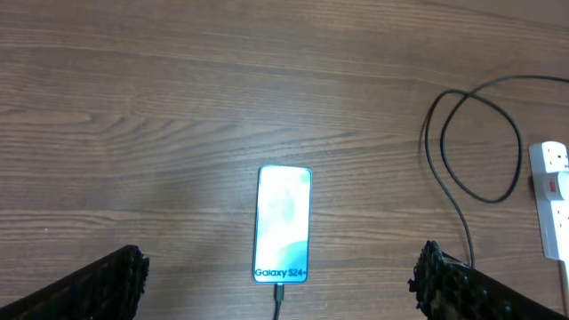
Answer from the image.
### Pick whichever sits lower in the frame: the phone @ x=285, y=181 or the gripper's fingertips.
the gripper's fingertips

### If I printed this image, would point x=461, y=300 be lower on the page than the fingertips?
yes

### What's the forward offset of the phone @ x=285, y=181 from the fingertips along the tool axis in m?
around 0.285 meters

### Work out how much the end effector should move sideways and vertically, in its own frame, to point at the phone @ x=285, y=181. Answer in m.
0.001 meters right and 0.135 meters down

